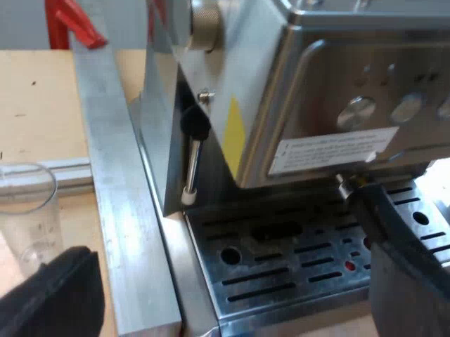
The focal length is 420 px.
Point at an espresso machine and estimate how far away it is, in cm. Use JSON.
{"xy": [291, 119], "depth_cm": 19.2}
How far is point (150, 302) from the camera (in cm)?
35.5
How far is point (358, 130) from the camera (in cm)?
21.4
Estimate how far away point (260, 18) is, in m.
0.180
